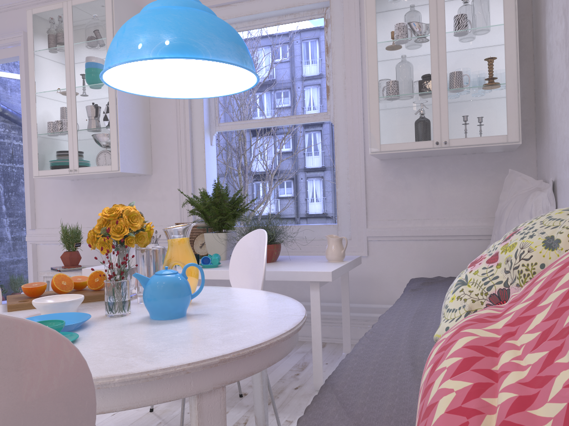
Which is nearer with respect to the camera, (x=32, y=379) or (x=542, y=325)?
(x=32, y=379)

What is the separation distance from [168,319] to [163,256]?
0.36 metres

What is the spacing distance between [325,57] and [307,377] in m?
2.21

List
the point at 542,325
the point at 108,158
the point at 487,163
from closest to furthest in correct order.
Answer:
the point at 542,325, the point at 487,163, the point at 108,158

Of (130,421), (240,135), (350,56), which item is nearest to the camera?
(130,421)

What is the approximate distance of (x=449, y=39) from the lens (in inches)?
109

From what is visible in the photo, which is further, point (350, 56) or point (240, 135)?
point (240, 135)

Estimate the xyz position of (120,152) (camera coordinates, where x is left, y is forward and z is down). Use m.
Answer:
(1.18, 3.56, -0.44)

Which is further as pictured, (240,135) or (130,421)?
(240,135)

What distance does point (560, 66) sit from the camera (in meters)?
2.20

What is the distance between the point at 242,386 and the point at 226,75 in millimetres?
1594

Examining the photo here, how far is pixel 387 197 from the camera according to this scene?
3286mm

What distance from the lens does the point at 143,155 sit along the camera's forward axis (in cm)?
381

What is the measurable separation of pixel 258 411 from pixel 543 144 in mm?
2096

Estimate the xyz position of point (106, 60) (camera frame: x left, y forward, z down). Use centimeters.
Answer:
(60, 166, -51)

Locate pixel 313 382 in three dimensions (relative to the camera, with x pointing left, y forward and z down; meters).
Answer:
(-0.15, 2.62, 0.90)

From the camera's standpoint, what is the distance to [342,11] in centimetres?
340

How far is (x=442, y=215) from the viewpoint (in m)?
3.17

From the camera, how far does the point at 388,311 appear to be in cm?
210

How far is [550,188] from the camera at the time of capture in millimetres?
2413

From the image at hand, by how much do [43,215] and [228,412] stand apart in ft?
9.48

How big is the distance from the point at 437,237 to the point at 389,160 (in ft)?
1.95

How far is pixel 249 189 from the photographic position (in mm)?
7278
